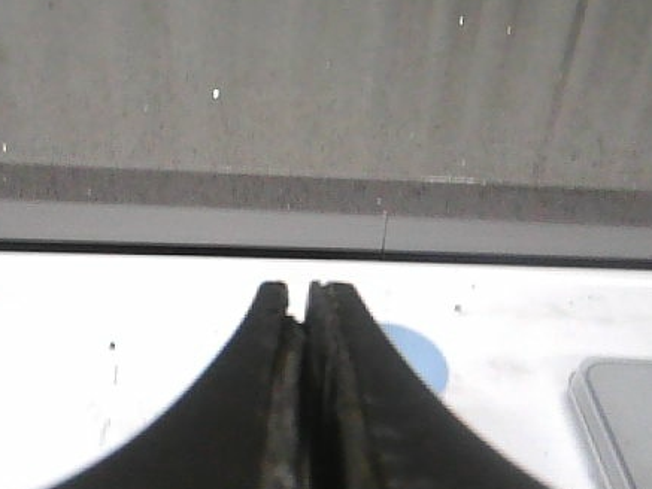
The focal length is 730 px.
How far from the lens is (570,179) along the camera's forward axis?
0.636m

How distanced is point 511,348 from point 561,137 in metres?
0.222

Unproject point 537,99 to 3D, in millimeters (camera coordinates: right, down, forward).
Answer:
(225, -154, 770)

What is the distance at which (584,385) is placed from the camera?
1.729ft

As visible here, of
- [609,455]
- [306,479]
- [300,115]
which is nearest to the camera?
[306,479]

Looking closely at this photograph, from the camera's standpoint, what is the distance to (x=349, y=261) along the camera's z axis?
67.2 cm

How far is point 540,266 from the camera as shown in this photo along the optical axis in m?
0.690

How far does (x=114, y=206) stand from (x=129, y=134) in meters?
0.067

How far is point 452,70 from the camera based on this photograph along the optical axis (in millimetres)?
819

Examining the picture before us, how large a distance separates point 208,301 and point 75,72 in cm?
30.3

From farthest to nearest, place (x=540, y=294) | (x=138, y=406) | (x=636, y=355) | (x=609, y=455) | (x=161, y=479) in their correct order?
(x=540, y=294)
(x=636, y=355)
(x=138, y=406)
(x=609, y=455)
(x=161, y=479)

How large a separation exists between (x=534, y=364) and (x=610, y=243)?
0.164m

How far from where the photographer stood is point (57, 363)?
0.553 meters

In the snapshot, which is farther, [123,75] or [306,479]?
[123,75]

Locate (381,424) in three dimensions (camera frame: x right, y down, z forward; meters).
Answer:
(0.006, 0.019, 0.081)

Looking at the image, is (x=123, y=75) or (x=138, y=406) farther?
(x=123, y=75)

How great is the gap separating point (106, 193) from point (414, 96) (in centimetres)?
33.0

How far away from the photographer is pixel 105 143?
62.7 centimetres

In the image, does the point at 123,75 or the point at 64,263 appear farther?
the point at 123,75

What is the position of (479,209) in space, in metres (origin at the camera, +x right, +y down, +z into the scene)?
(0.133, -0.031, 0.638)

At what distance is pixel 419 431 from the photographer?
80 mm

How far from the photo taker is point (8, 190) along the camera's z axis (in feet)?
2.001

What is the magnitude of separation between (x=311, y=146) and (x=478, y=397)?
25.2 centimetres
